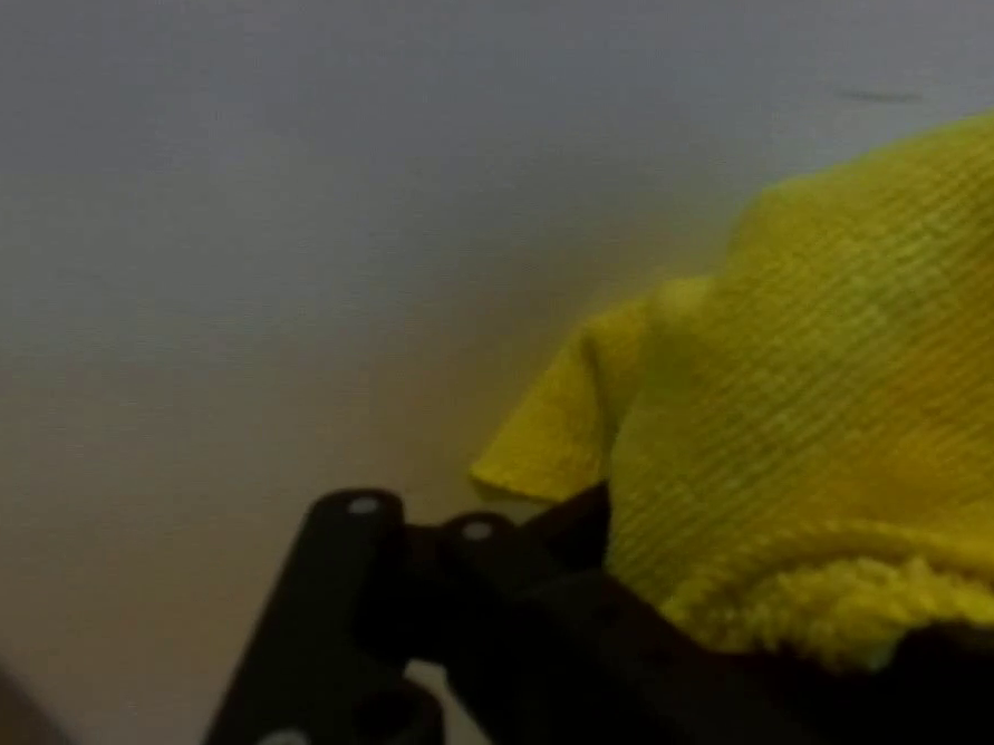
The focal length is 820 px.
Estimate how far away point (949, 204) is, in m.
0.108
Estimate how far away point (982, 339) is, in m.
0.107
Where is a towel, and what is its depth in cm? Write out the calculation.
Pixel: (937, 423)
Edge pixels: (877, 668), (929, 133)
Size in the image = √((929 − 877)² + (668 − 133)²) = 538 px
True size ≈ 7.1 cm
Distance from the camera = focal length × true size ÷ size in the image = 820 × 7.1 ÷ 538 = 10.8 cm
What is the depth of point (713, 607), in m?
0.109
